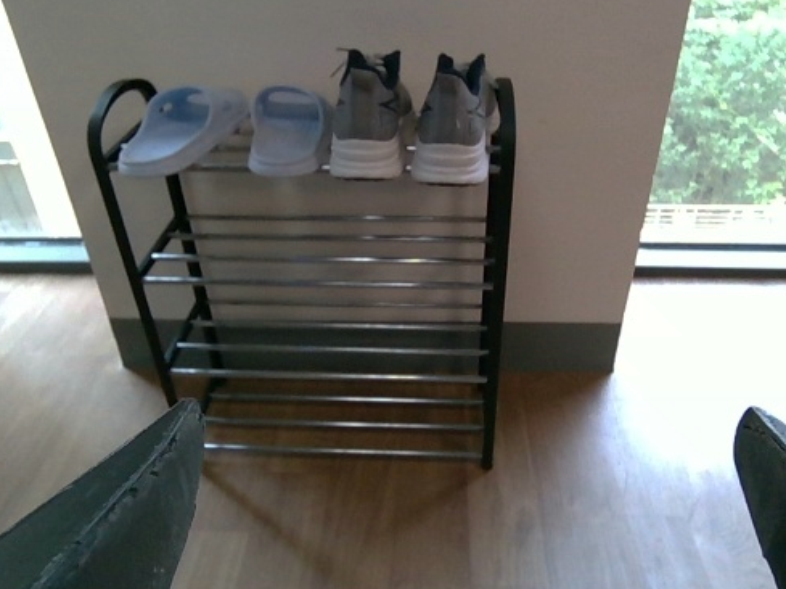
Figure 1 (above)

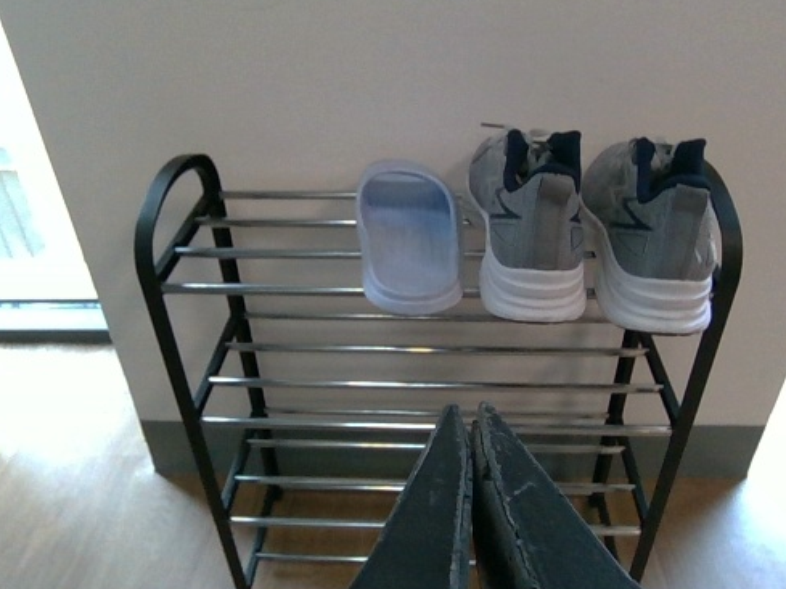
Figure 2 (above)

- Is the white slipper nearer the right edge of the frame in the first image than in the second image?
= no
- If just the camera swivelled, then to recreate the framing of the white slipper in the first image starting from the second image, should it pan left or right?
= right
